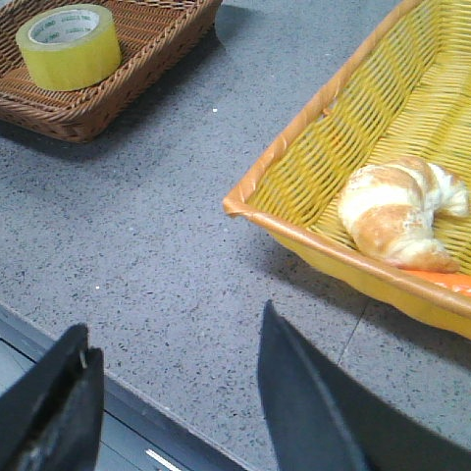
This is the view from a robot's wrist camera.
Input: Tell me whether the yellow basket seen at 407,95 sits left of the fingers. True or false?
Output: False.
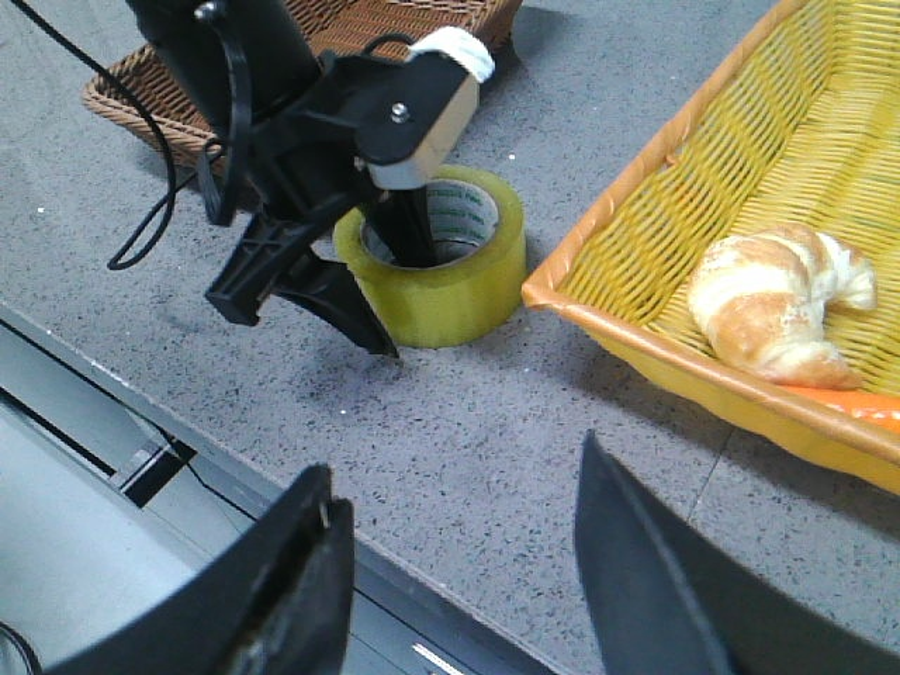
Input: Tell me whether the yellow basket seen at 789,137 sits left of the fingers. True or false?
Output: False.
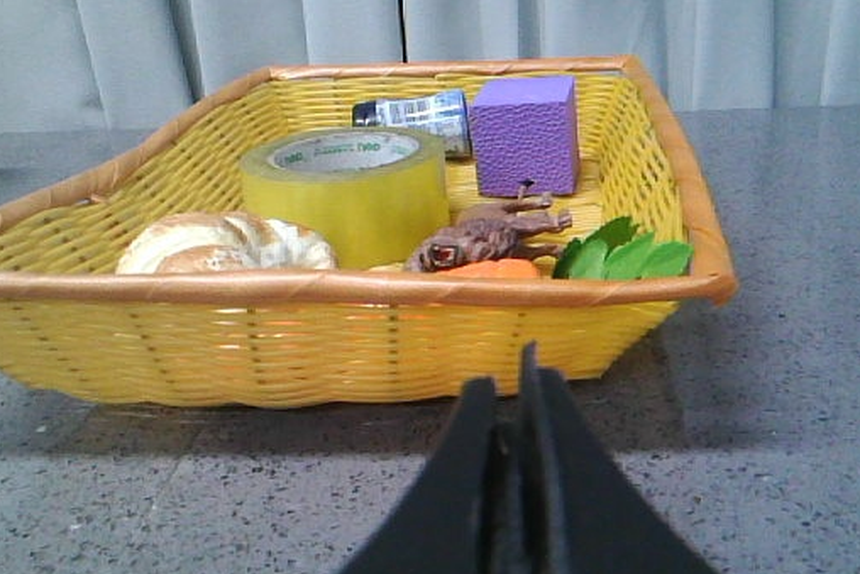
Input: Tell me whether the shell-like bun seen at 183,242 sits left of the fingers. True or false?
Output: True.
